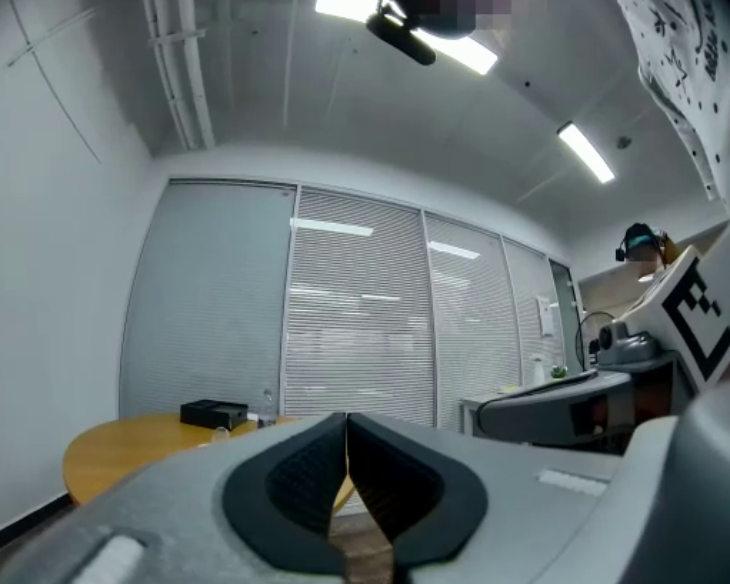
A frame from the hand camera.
Where along the depth axis is the point at (475, 327), counting from the camera?
Options: 5.7 ft | 29.6 ft | 9.9 ft | 17.1 ft
-> 5.7 ft
Determine whether the point at (503, 354) or the point at (250, 190) is closer to the camera.
Options: the point at (250, 190) | the point at (503, 354)
-> the point at (250, 190)
depth of the point at (380, 174)
Options: 3.2 ft | 6.2 ft
-> 6.2 ft
Next: depth of the point at (413, 276) minus depth of the point at (307, 306).
Options: 1.1 ft | 0.6 ft | 0.3 ft | 2.2 ft
-> 1.1 ft
So is the point at (497, 387) further from the camera than 10 ft, would you say?
Options: No | Yes
-> No
